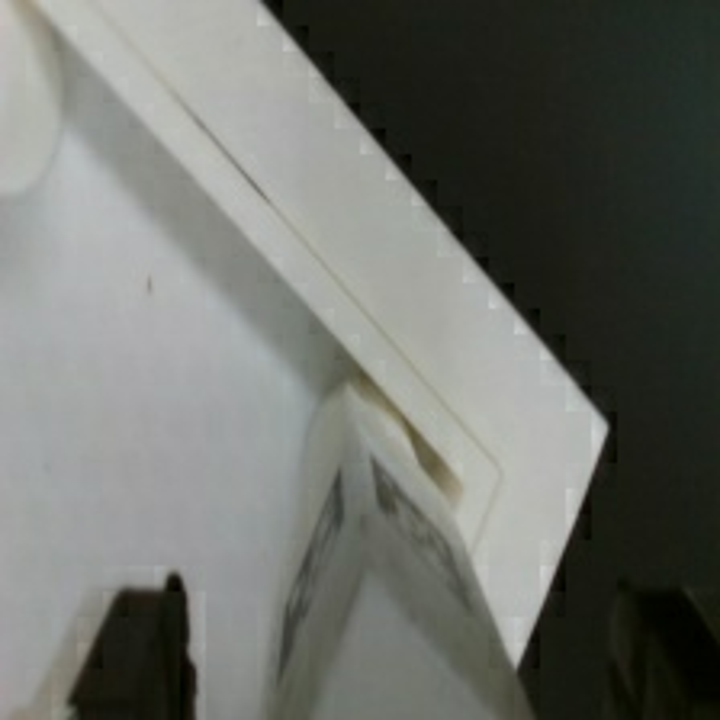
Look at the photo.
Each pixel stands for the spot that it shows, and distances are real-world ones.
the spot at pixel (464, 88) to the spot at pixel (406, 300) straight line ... 0.047 metres
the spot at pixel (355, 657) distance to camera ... 0.062 metres
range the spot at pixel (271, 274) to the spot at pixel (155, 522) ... 0.054 metres
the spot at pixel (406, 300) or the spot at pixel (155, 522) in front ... the spot at pixel (406, 300)
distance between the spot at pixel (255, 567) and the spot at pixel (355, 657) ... 0.098 metres
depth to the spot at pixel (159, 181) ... 0.141 metres
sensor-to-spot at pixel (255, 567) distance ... 0.154 metres
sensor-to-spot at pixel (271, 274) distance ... 0.146 metres
